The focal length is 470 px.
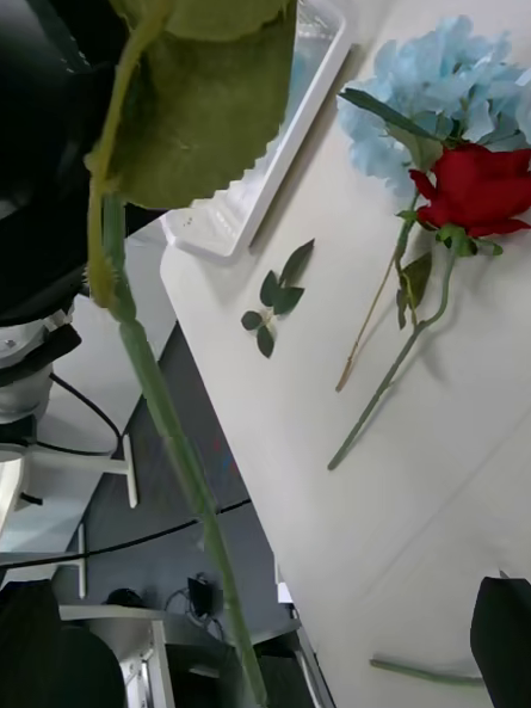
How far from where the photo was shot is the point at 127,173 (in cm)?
7.6

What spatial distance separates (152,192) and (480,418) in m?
0.33

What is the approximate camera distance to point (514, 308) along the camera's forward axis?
13.65 inches

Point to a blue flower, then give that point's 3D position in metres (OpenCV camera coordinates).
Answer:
[454,81], at (0.134, -0.194, 0.337)

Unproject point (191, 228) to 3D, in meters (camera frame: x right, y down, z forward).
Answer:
(-0.117, -0.197, 0.740)

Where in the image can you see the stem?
(154,371)

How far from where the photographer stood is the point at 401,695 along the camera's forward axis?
34.9 cm

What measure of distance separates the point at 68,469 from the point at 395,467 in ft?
11.46

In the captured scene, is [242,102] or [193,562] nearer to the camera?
[242,102]

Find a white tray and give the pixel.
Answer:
(265,160)

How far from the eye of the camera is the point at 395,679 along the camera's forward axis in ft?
1.17

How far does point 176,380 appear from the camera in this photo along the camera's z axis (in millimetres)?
2875

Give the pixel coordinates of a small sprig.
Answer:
[272,301]

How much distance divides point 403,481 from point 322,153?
433 mm

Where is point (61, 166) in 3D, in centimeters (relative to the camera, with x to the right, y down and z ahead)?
(-4.3, -3.9, 9.7)

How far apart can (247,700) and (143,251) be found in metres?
2.38

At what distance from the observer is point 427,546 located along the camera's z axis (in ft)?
1.18

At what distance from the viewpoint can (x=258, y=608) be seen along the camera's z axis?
170.0 centimetres

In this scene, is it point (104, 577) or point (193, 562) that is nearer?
point (193, 562)

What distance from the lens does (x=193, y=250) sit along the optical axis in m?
0.68

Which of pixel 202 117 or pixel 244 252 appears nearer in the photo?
pixel 202 117
